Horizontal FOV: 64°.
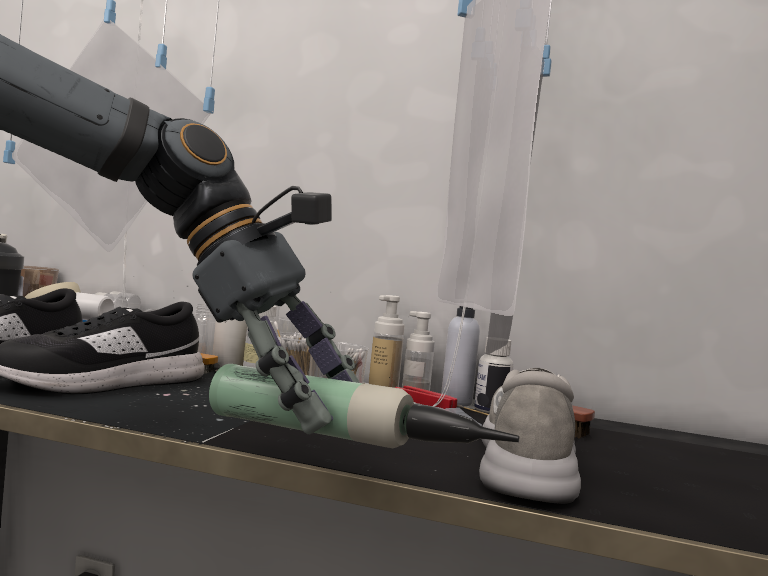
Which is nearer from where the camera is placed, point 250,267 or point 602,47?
point 250,267

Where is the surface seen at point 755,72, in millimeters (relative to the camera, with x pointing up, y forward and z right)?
(303, 868, 523)

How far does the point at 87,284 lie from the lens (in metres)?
1.17

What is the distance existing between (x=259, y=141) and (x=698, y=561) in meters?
0.89

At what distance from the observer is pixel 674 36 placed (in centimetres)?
89.6

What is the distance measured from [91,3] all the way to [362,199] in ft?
2.18

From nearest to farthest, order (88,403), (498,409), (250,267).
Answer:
(250,267) → (498,409) → (88,403)

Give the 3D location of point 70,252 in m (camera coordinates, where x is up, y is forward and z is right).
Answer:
(0.068, 1.182, -0.601)

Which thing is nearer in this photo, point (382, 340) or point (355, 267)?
point (382, 340)

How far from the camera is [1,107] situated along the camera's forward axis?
428mm

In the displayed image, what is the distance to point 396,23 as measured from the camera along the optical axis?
1.01 meters

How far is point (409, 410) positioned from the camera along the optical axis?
0.47 m

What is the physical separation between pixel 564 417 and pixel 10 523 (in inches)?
46.54

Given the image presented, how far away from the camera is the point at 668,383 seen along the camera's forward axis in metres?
0.90

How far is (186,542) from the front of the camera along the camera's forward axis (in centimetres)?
111.5

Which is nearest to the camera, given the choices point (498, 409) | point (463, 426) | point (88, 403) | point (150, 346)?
point (463, 426)

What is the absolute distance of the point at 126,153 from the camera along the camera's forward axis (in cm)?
47.2

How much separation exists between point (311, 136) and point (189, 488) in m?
0.66

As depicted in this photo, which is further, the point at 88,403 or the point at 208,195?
the point at 88,403

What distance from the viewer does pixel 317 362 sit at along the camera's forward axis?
0.54m

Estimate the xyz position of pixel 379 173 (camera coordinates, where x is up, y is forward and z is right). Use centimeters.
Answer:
(18.9, 101.6, -0.7)

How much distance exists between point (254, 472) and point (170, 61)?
83.9 centimetres

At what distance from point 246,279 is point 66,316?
1.805 ft
